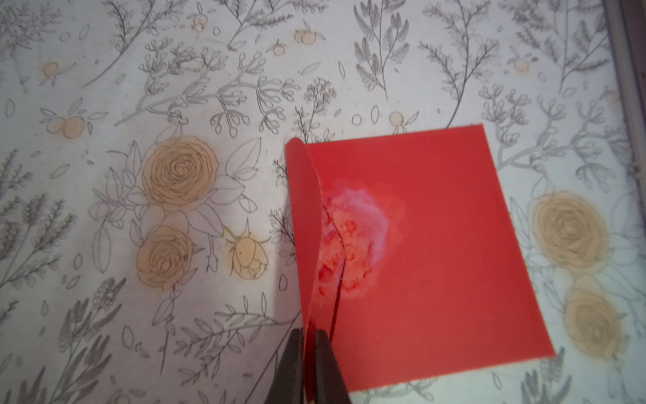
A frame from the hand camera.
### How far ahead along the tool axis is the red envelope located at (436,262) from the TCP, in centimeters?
2.3 centimeters from the fingertips.

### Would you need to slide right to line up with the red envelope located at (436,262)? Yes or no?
Yes

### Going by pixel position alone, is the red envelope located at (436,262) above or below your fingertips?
In the photo, the red envelope located at (436,262) is above the fingertips.

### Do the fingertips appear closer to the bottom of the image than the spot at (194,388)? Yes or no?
No.

